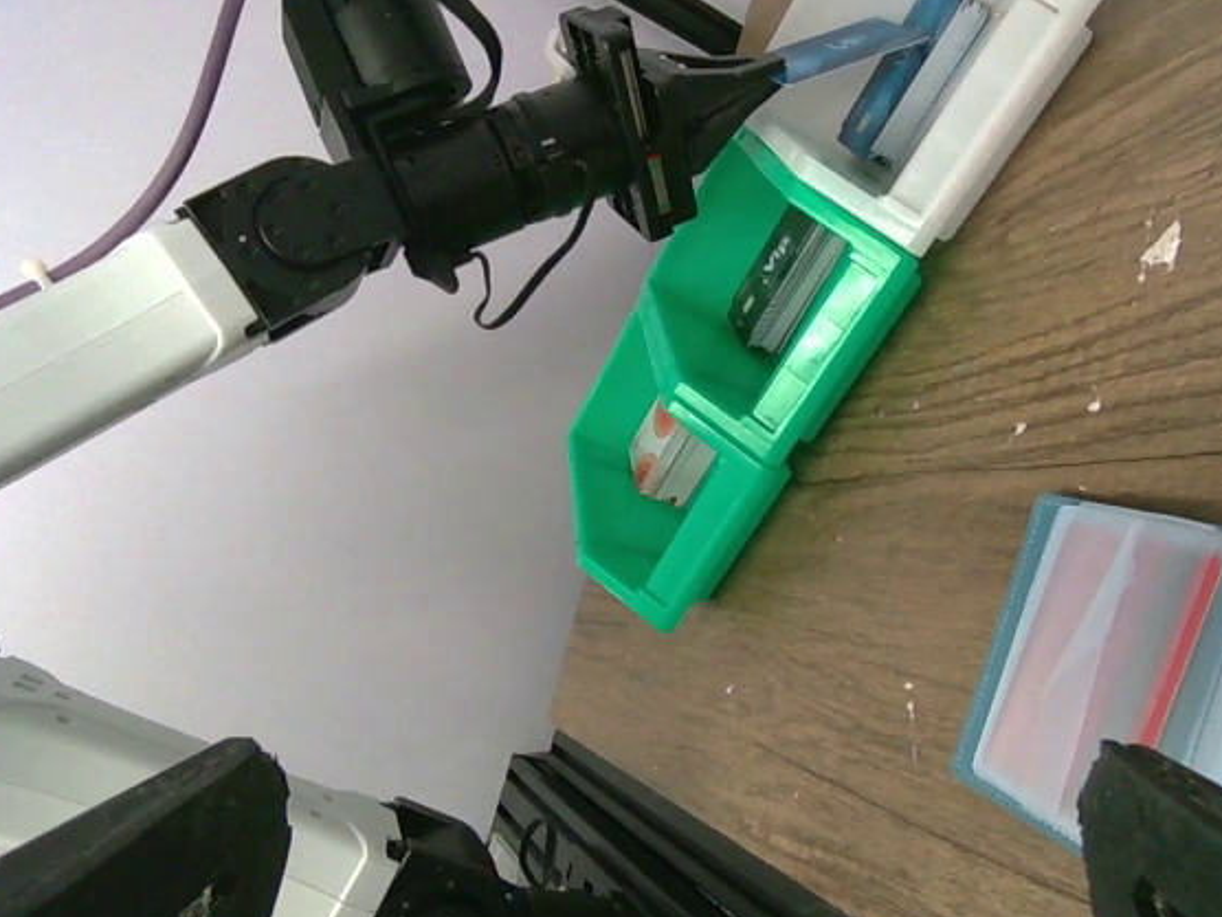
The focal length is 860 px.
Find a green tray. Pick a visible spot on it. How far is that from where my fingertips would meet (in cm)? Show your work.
Where the fingertips would meet: at (684, 797), depth ≈ 9.5 cm
Green tray: at (765, 401), depth ≈ 43.1 cm
Ahead = object depth - fingertip depth = 43.1 - 9.5 = 33.6 cm
Right of the fingertips ≈ 4.6 cm
Down from the fingertips ≈ -7.8 cm
Distance = √(ahead² + right² + down²) = √(33.6² + 4.6² + (-7.8)²) = 34.8 cm
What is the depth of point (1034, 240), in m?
0.356
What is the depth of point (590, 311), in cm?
80.9
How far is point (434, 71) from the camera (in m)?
0.378
